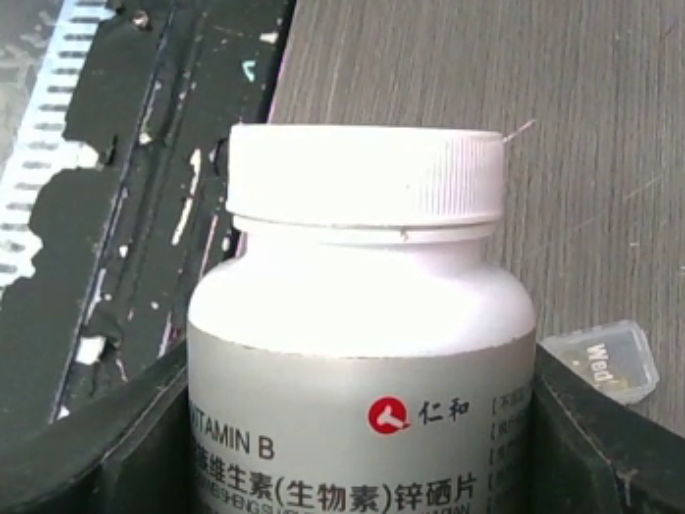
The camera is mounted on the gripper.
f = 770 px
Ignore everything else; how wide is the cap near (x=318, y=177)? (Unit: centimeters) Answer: 1.2 cm.
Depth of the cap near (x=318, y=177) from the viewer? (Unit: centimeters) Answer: 9.3 cm.
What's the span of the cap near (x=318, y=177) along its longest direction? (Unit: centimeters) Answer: 3.6 cm.
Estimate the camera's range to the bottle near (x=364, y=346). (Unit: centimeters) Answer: 9.0 cm.
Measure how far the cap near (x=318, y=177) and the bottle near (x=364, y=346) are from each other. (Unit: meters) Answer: 0.021 m.
